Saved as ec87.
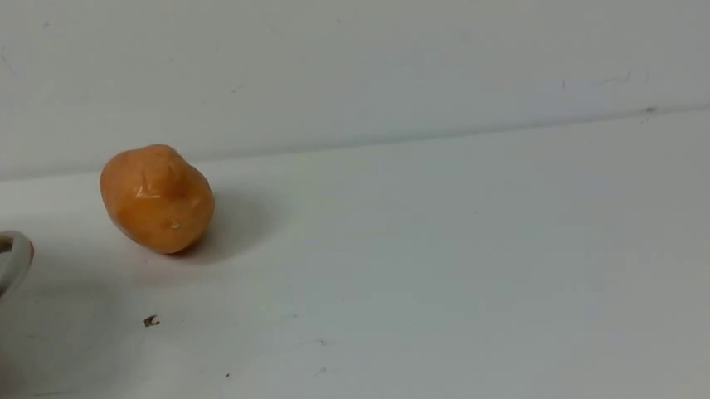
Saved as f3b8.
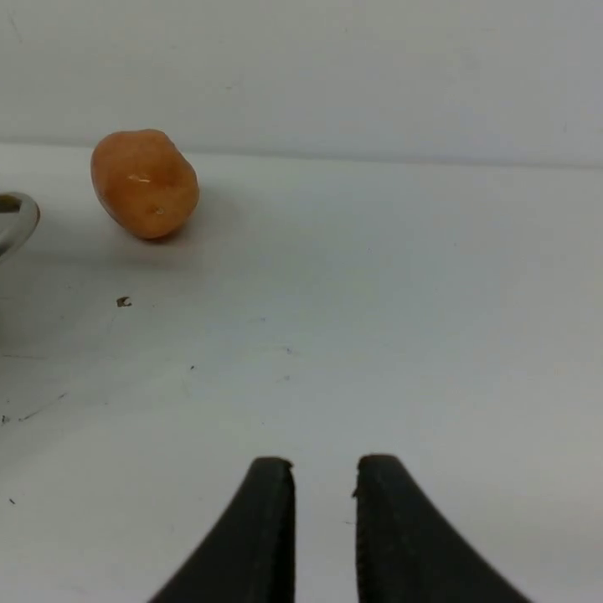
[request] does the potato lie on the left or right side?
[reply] Left
